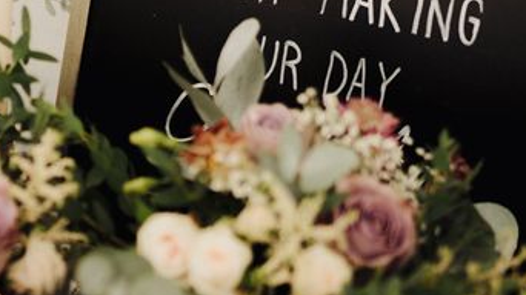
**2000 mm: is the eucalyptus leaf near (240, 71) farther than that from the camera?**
no

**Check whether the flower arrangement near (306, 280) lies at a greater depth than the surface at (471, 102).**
no

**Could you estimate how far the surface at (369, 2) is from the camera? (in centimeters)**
139.2 cm

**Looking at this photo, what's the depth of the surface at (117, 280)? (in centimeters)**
104.8 cm

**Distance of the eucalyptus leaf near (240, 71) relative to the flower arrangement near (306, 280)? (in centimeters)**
20.6 cm

